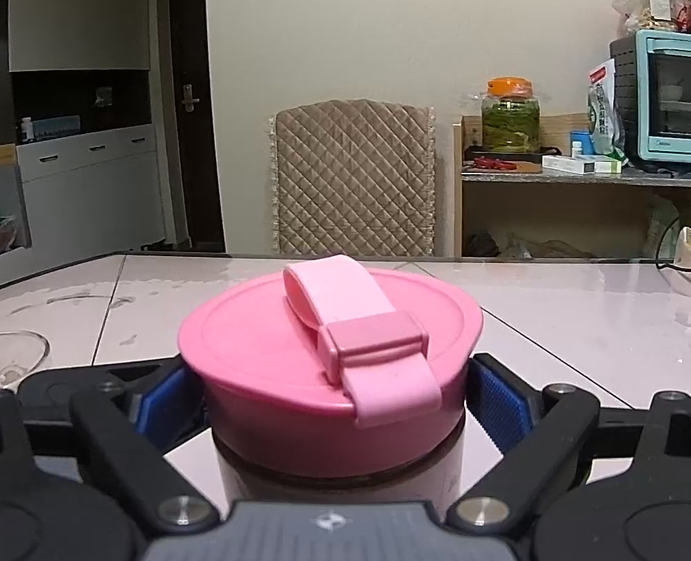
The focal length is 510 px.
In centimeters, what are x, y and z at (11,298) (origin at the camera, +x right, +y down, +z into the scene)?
(-44.3, 3.2, 57.5)

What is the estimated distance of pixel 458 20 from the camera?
119.9 centimetres

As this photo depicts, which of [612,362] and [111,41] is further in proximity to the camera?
[111,41]

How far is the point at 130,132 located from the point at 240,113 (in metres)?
1.762

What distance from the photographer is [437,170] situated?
128.9 cm

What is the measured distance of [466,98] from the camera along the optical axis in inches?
49.49

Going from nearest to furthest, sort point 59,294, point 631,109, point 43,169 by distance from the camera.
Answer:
point 59,294
point 631,109
point 43,169

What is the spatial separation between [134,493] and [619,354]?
0.417m

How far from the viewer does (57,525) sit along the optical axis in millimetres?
49

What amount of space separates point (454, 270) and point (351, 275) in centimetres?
49.5

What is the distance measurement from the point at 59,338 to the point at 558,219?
1.174 m

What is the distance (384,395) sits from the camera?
105 mm

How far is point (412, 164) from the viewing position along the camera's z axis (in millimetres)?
1238

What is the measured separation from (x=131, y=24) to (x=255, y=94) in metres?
1.956

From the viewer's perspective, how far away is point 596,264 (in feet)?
1.973

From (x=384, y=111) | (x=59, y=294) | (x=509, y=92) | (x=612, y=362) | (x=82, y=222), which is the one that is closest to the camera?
(x=612, y=362)

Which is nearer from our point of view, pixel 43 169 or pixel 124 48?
pixel 43 169

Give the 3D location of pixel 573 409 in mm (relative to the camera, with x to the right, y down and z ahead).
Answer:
(44, 25, 89)

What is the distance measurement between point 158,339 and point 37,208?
2203 mm

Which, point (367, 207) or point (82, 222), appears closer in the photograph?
point (367, 207)

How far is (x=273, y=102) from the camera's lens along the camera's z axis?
141.4 cm

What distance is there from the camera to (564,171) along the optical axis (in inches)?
38.36

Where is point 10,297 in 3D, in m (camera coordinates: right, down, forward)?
(-0.451, 0.031, 0.582)
